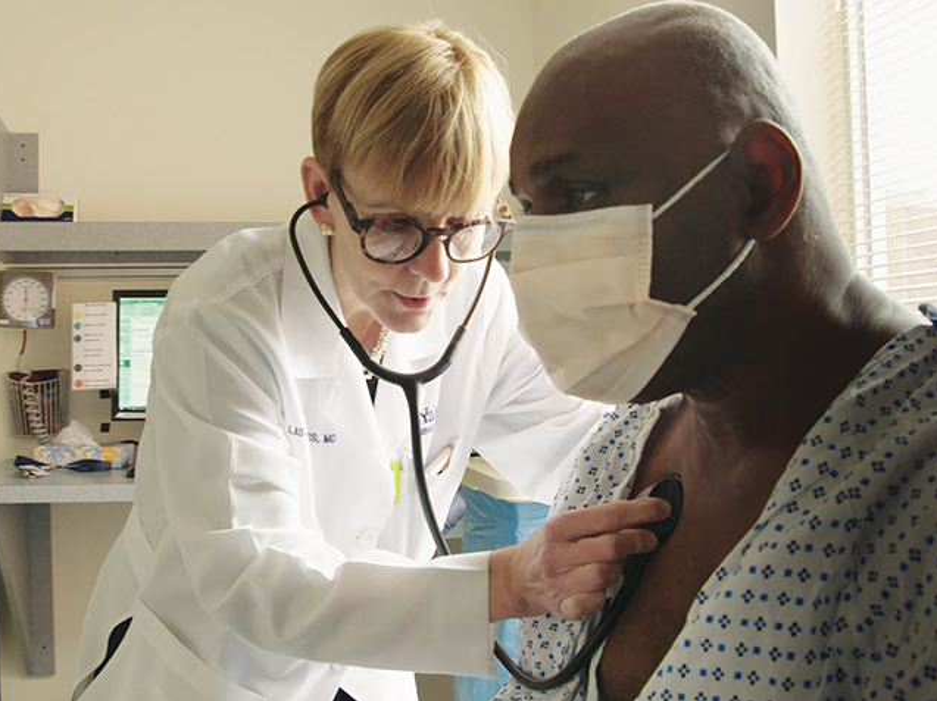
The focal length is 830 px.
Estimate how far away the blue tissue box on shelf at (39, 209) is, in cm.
264.1
